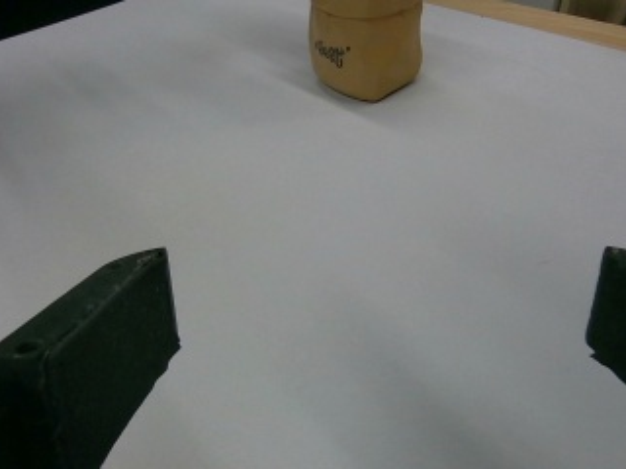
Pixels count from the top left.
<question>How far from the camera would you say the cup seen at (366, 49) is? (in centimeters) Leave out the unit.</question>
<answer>27.4</answer>
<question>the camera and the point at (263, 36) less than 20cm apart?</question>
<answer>No.</answer>
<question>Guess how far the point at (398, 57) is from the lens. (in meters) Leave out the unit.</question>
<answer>0.285</answer>
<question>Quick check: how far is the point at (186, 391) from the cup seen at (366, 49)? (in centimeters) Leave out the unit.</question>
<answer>22.6</answer>
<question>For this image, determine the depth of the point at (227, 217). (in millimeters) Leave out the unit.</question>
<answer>237</answer>
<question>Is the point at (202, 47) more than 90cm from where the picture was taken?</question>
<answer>No.</answer>
